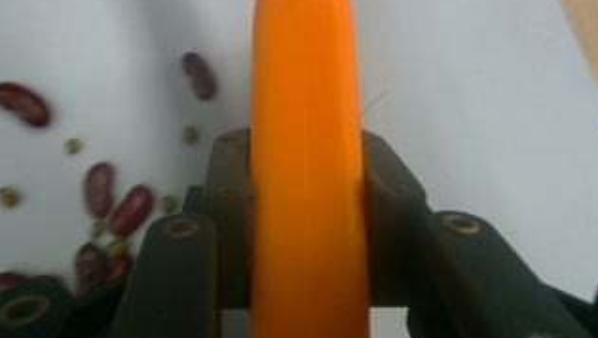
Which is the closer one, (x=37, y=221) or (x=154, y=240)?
(x=154, y=240)

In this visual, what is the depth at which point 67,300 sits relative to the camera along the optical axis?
5.8 cm

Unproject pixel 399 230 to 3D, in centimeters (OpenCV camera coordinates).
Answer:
(1.8, 1.1, 7.4)

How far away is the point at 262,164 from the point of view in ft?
0.232

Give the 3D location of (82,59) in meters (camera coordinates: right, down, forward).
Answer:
(-0.066, -0.033, 0.120)

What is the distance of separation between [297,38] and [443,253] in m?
0.043

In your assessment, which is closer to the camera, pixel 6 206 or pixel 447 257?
pixel 447 257

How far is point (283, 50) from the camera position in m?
0.073

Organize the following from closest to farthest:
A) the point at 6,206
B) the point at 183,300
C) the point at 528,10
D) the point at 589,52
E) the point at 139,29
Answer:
the point at 183,300 → the point at 6,206 → the point at 139,29 → the point at 528,10 → the point at 589,52

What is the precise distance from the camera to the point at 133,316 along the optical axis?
5.0 cm

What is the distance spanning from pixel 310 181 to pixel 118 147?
0.076 meters

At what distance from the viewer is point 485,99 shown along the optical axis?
0.609 feet

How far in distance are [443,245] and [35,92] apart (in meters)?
0.114

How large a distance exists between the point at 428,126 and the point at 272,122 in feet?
0.373

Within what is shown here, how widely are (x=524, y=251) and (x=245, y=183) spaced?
0.151 metres

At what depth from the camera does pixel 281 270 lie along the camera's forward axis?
0.223 feet

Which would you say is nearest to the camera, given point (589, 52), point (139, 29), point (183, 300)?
point (183, 300)

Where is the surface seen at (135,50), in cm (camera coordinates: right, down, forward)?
(-5.2, -3.8, 12.7)

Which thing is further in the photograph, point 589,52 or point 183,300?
point 589,52

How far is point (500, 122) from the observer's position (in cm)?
18.7

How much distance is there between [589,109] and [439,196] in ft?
0.353

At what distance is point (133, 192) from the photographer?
11.7 cm

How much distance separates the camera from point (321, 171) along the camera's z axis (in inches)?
2.74
